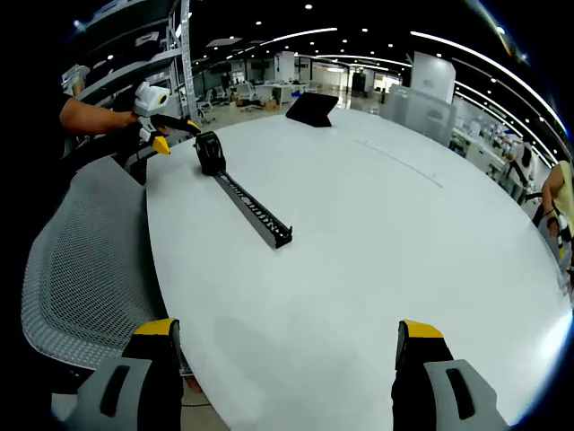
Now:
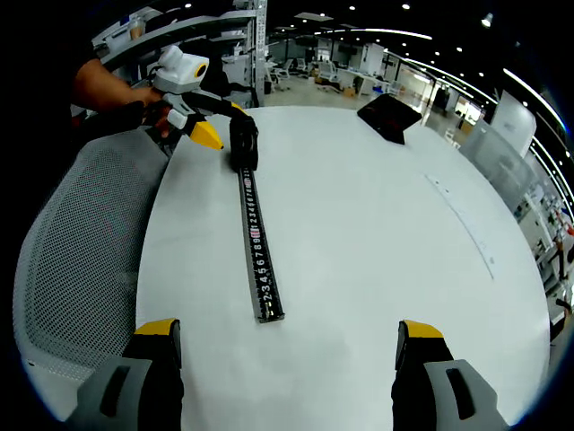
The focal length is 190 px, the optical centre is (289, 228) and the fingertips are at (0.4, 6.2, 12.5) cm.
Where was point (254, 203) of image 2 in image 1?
[240, 190]
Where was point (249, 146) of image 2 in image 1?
[217, 153]
